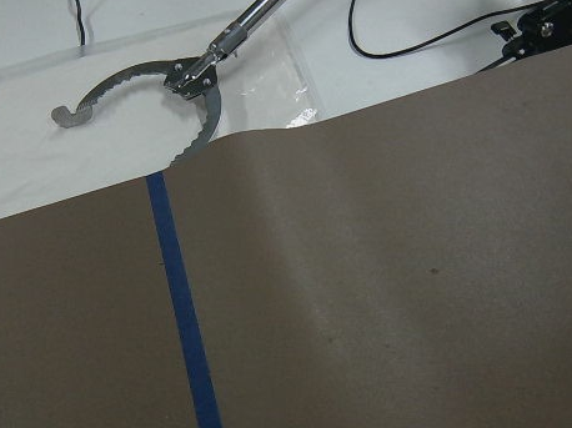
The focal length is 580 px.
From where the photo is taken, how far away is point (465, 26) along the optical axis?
1.778 feet

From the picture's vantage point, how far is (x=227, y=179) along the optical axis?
1.077 ft

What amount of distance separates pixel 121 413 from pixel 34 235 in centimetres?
12.2

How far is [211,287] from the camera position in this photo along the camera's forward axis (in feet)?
0.952

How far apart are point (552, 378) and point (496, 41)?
0.375m

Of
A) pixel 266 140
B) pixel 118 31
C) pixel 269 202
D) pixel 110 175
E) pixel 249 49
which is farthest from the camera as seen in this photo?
pixel 118 31

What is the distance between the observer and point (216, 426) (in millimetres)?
250

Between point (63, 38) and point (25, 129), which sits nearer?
point (25, 129)

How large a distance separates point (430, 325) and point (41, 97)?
44.8cm

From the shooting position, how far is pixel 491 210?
0.977 feet

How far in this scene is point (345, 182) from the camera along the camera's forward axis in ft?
1.048

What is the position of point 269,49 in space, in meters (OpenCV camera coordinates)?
(-0.016, -0.157, 0.560)

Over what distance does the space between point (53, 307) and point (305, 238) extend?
5.26 inches

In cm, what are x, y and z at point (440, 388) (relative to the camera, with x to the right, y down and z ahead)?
(6.6, 7.5, 24.7)

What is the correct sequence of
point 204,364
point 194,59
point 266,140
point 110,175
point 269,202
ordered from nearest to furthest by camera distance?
point 204,364 → point 269,202 → point 266,140 → point 110,175 → point 194,59

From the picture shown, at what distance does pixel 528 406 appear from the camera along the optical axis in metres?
0.238

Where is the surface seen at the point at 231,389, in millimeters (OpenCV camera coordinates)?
(-24, 79, 258)

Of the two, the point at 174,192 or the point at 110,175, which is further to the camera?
the point at 110,175

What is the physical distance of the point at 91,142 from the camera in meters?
0.513

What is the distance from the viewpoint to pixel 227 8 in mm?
607

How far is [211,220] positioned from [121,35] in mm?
366

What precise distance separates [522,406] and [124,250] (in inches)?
8.18

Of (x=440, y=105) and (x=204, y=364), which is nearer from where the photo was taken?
(x=204, y=364)
